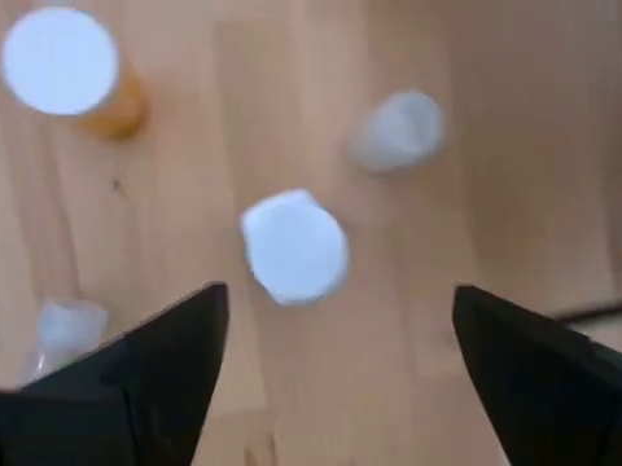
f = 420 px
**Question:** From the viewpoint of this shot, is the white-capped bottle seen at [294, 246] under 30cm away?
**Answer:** Yes

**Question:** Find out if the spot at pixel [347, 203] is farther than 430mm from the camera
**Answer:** No

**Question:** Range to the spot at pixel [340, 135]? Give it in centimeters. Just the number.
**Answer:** 25.2

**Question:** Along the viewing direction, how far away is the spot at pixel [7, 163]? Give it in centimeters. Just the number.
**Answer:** 22.9

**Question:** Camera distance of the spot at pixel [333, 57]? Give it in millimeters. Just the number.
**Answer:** 251

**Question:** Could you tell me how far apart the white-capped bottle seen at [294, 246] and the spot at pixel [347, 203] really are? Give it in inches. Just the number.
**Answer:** 3.7

